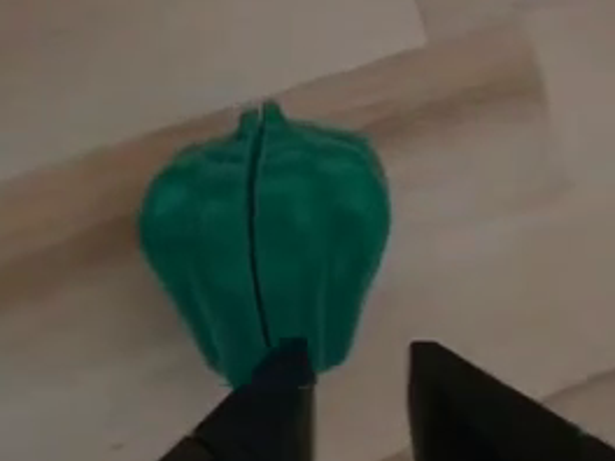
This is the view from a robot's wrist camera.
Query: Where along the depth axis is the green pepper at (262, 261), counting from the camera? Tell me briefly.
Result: Estimated at 13.6cm.
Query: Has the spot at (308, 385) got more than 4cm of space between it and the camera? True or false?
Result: True
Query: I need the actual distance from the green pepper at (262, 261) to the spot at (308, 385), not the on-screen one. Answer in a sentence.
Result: I'd say 5.0cm.
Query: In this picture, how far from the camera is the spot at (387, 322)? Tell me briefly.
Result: 18.5cm.
